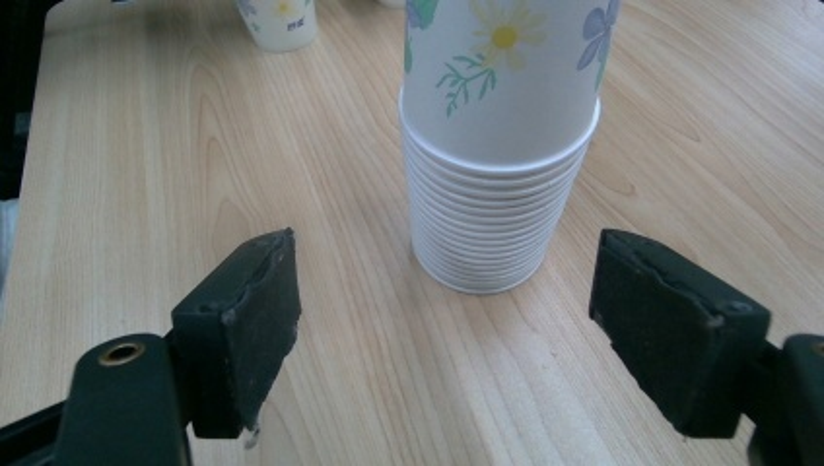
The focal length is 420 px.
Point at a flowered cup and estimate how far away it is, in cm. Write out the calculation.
Position in the image: (282, 24)
Edge pixels: (247, 26), (315, 26)
Apparent span = 315 − 247 = 68 px
Real span ≈ 5.2 cm
Distance from the camera = focal length × real span / apparent span = 420 × 5.2 / 68 = 32.1 cm
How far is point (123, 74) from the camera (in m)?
0.337
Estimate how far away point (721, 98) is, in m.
0.282
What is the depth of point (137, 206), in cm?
26.2
